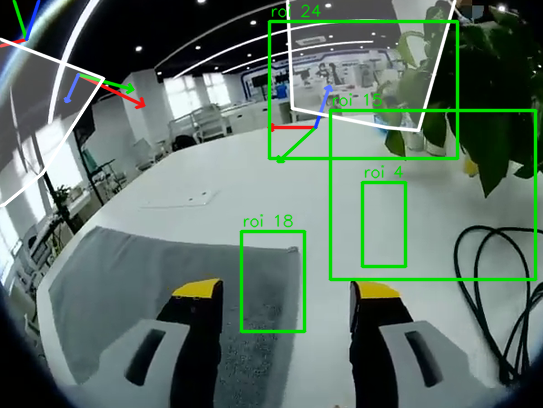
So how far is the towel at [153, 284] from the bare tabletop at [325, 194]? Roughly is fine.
296 millimetres.

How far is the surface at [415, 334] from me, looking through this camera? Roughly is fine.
45 millimetres.

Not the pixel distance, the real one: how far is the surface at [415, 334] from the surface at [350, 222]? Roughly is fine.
193 millimetres.

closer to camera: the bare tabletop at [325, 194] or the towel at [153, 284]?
The towel.

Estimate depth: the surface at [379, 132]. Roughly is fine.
484 millimetres.

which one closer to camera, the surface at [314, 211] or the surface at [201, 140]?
The surface at [314, 211].

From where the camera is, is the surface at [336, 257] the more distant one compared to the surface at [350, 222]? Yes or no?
No.

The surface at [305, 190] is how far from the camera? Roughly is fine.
320 millimetres.

